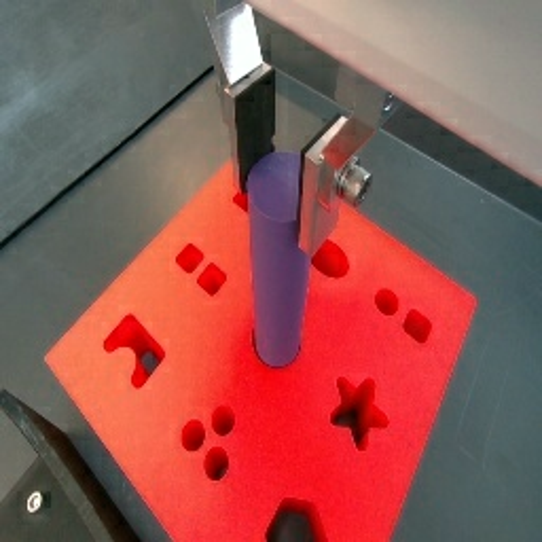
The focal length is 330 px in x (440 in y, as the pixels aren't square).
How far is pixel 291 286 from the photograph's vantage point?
0.166 metres

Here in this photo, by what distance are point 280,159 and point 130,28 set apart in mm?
360

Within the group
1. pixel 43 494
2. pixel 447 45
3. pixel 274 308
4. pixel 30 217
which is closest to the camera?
pixel 447 45

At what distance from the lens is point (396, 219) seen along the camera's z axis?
1.161ft

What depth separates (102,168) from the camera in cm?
37.7

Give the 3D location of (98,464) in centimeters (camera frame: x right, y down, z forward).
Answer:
(-12.4, 10.9, 24.5)

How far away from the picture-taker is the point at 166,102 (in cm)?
42.6

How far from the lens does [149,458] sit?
0.202m

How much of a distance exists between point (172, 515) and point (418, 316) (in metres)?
0.197

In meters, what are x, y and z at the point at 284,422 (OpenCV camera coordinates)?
(0.013, 0.073, 0.212)

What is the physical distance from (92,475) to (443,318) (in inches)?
10.61

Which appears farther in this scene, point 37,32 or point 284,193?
point 37,32

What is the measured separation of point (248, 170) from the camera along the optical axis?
14.7cm

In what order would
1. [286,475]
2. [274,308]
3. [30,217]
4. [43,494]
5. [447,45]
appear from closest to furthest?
[447,45] < [274,308] < [286,475] < [43,494] < [30,217]

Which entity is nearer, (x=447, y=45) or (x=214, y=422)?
(x=447, y=45)

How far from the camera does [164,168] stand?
0.379 metres

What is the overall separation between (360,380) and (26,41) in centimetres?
41.1

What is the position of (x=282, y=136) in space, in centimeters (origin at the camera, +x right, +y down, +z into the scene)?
(2.2, -12.4, 40.6)

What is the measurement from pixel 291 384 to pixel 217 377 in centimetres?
5.0

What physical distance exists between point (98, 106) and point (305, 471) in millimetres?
366

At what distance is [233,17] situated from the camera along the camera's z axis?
0.120 metres

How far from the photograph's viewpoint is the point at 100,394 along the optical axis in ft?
0.715

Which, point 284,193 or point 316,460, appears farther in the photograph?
point 316,460
